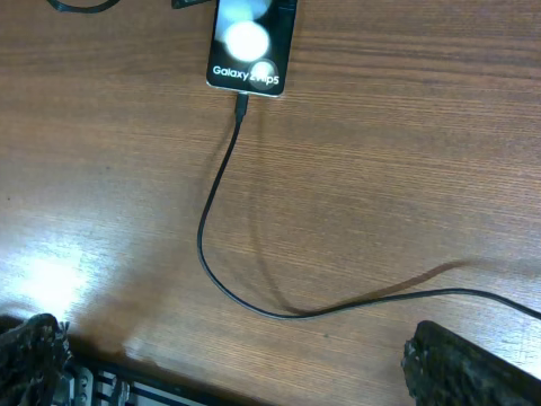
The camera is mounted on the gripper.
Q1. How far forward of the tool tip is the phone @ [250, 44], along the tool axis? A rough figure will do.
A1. 12 in.

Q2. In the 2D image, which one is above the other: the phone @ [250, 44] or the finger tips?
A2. The phone @ [250, 44].

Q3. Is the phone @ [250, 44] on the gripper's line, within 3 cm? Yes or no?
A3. No.

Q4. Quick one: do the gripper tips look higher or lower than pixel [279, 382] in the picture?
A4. Higher.

